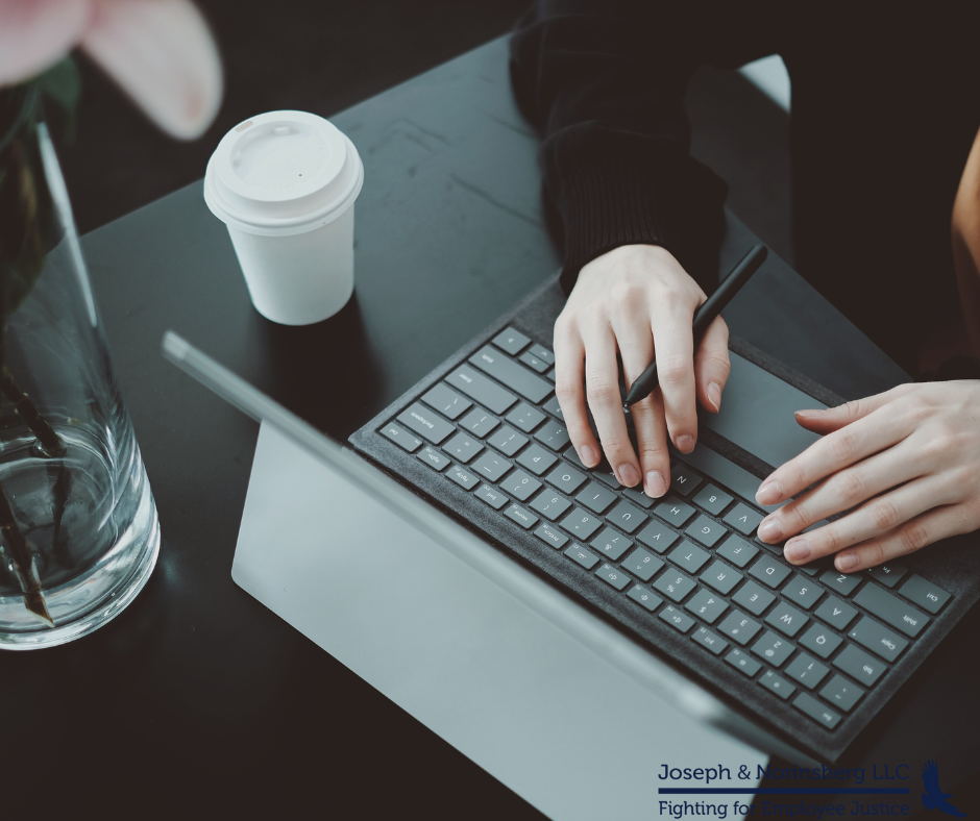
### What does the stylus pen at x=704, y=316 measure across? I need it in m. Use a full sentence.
Side to side, the width of the stylus pen at x=704, y=316 is about 0.009 m.

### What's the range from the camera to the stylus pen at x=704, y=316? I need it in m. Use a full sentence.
The camera is separated from the stylus pen at x=704, y=316 by 0.634 m.

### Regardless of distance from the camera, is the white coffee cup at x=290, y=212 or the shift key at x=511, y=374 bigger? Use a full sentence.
Of the white coffee cup at x=290, y=212 and the shift key at x=511, y=374, the object with the longer maximum extent is the white coffee cup.

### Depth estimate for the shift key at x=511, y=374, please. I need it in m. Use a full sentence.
The shift key at x=511, y=374 appears at a camera distance of 0.627 m.

